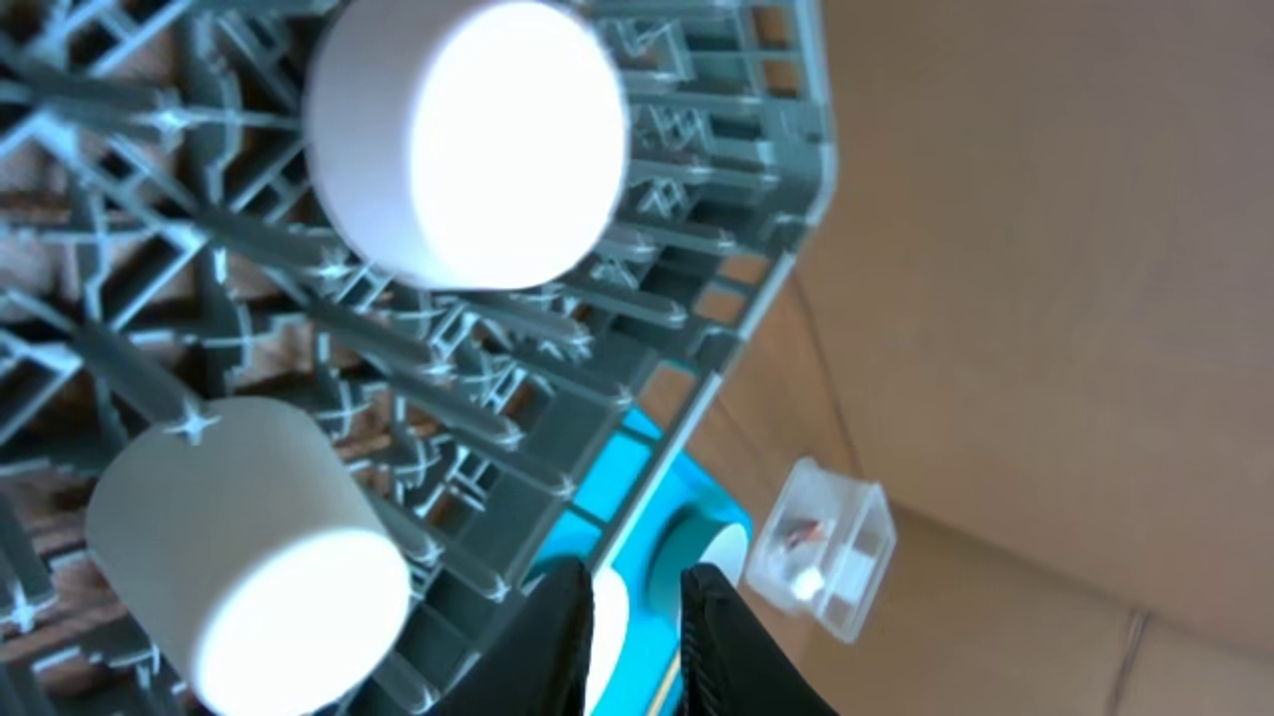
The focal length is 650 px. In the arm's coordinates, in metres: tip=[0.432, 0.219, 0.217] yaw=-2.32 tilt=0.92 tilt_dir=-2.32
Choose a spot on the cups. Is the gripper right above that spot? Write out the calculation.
Cups: pixel (249, 557)
Going straight down, the gripper lands at: (129, 286)
Offset right in the picture ≈ -0.017 m, ignoring height (the point only appears right of the landing spot because of the viewpoint)
Offset up in the picture ≈ -0.050 m
Picture right, in the arm's axes = (cos(yaw), sin(yaw)) = (cos(-2.32), sin(-2.32)) = (-0.681, -0.732)
Picture up, in the arm's axes = (-sin(yaw), cos(yaw)) = (0.732, -0.681)
Move = offset right · picture right + offset up · picture up = -0.017 · (-0.681, -0.732) + (-0.050) · (0.732, -0.681) = (-0.025, 0.046) m
Goal = tip + move = (0.432, 0.219) + (-0.025, 0.046) = (0.407, 0.265) m
Length of the move = √((-0.025)² + 0.046²) = 0.052 m
Lined up (within 0.02 m)? 0.052 ≥ 0.02, so no
